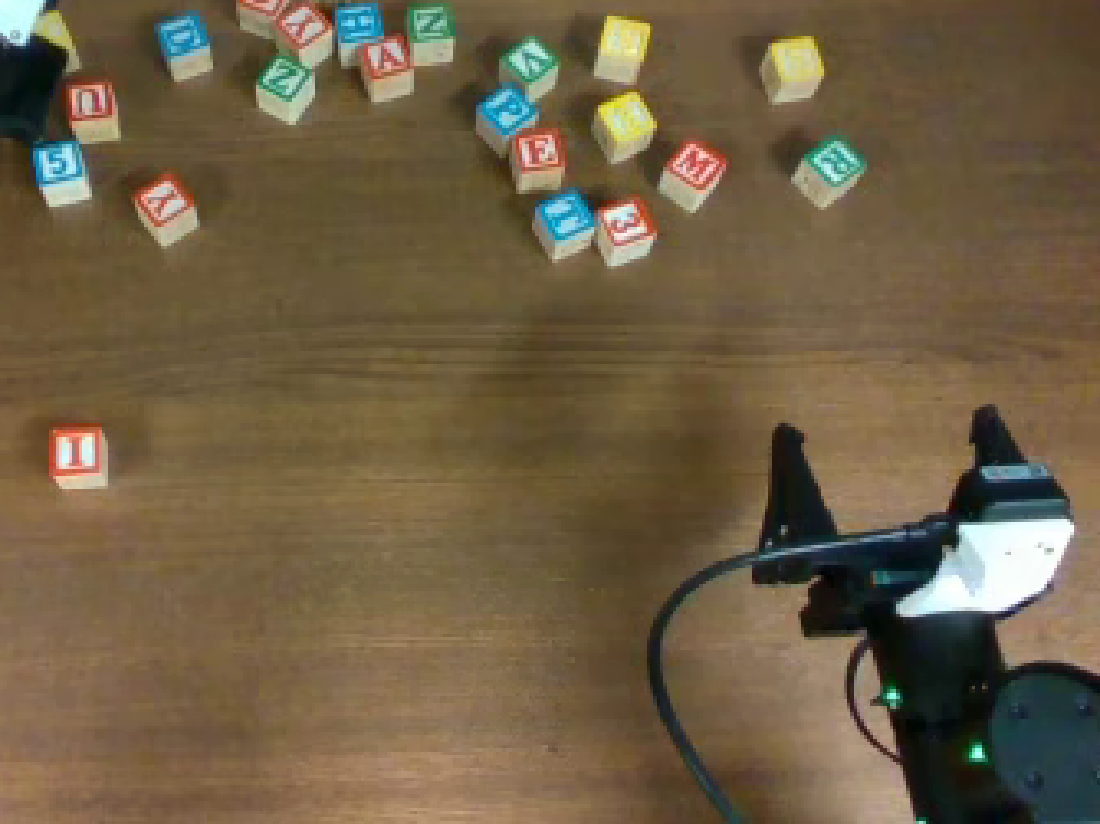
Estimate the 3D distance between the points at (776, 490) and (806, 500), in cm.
4.0
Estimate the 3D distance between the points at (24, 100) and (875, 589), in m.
0.567
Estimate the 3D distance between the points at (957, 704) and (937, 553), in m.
0.070
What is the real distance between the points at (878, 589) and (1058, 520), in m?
0.103
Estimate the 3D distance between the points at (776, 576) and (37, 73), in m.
0.526
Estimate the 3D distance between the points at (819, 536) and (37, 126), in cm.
52.2
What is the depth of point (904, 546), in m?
0.705
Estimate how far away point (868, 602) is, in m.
0.705
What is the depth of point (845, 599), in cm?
69.9
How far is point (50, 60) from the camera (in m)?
0.926
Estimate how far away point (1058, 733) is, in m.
0.602
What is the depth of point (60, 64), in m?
0.926
